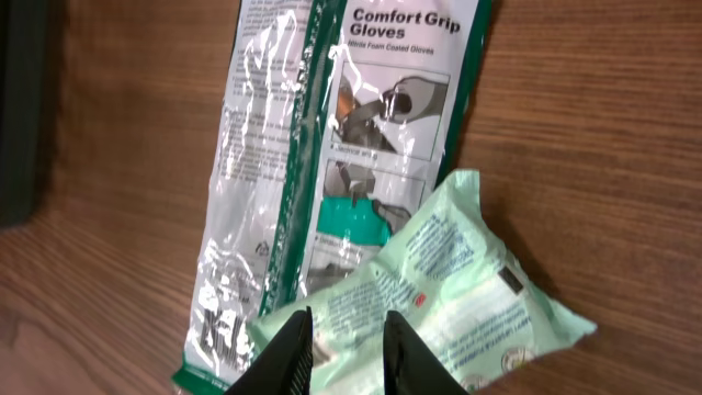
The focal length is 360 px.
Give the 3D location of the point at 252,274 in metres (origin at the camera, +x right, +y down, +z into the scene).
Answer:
(-0.054, 0.045, 0.204)

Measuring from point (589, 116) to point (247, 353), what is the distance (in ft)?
0.686

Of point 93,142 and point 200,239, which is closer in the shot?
point 200,239

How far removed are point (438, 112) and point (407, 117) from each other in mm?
14

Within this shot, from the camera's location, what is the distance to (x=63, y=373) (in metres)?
0.311

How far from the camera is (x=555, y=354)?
0.150 meters

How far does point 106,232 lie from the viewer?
11.04 inches

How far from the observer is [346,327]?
6.22 inches

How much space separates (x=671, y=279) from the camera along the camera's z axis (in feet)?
0.436

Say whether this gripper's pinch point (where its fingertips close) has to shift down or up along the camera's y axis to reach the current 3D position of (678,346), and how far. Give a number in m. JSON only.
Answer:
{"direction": "down", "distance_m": 0.021}

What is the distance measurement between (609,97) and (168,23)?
0.876ft

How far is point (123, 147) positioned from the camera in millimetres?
270

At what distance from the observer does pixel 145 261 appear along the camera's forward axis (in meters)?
0.261

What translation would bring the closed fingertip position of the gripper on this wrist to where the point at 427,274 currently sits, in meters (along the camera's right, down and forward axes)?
(0.032, -0.003, 0.049)

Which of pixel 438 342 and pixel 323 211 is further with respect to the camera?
pixel 323 211

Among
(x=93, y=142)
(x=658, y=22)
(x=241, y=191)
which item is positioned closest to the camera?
(x=658, y=22)

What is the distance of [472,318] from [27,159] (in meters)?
0.383

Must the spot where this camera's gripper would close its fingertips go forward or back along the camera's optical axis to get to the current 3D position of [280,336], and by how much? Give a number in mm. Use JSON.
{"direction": "back", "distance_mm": 19}

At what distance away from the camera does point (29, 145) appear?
31.1cm

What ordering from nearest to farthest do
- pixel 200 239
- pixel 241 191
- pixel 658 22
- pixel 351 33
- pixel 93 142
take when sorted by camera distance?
pixel 658 22 < pixel 351 33 < pixel 241 191 < pixel 200 239 < pixel 93 142

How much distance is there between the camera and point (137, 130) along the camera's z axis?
26.3 cm

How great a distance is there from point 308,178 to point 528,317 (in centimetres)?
11.8

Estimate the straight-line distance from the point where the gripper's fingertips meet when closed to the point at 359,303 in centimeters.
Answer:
6.1

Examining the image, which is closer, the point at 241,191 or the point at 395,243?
the point at 395,243

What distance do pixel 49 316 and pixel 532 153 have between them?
0.408m

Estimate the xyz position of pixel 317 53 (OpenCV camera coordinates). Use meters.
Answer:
(-0.016, -0.074, 0.184)

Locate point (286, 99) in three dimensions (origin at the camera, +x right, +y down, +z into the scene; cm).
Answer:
(-3.3, -5.3, 19.3)
